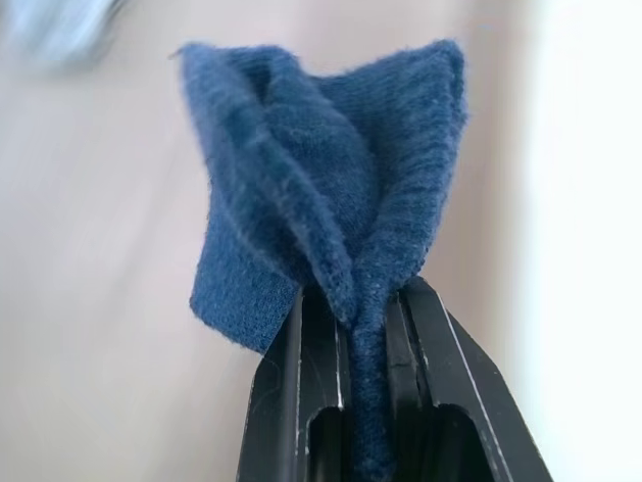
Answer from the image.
Input: Find the distance between the spot at 98,307 and the camera.
Output: It's roughly 21.8 cm from the lens.
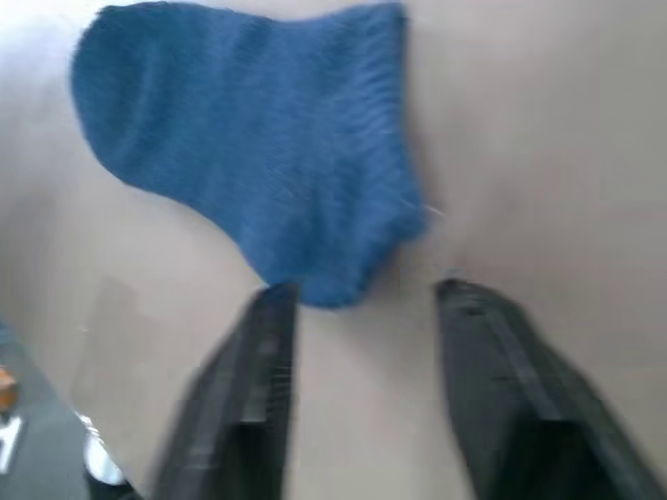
Input: Find the distance between the spot at 337,30 and the camera.
Output: It's roughly 13.0 cm from the lens.
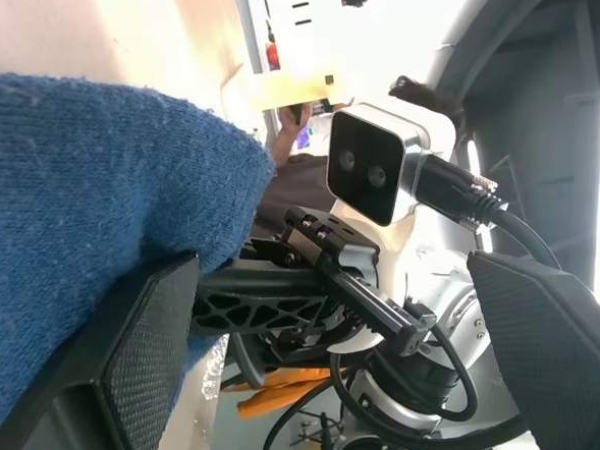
Input: Find the distance between the spot at 71,342 and the camera.
Output: It's roughly 6.0 cm from the lens.
